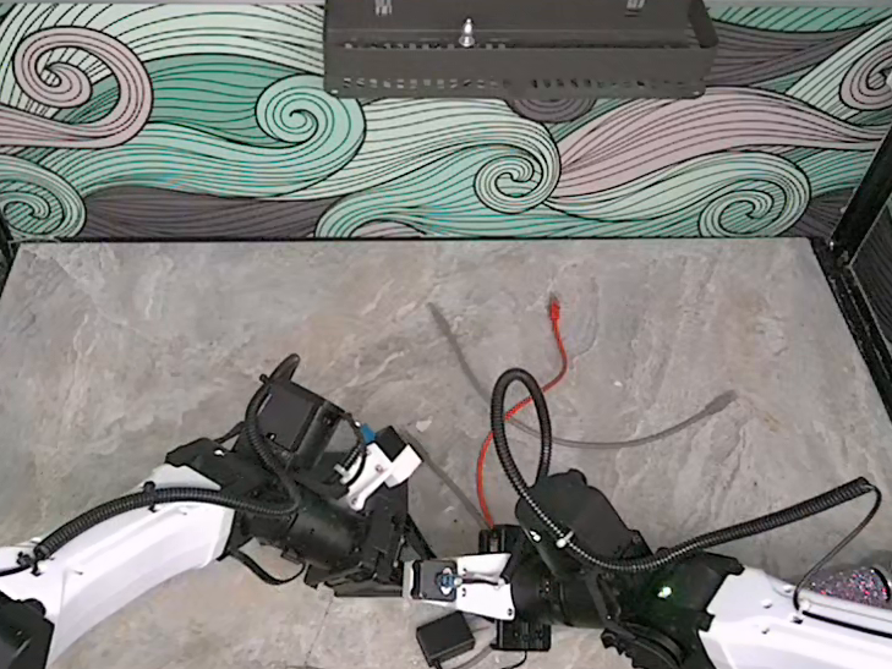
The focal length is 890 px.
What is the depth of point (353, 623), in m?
0.894
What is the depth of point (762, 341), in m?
1.148
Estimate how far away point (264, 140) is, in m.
1.173
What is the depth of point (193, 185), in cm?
125.6
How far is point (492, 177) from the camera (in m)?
1.229
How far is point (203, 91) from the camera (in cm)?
112.0
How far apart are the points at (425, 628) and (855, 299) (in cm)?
80.4
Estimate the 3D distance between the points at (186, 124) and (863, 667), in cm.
95.5
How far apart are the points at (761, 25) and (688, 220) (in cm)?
30.8
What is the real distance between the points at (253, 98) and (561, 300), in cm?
47.7
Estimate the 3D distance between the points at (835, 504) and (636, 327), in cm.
61.4
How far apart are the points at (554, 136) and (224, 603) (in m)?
0.710
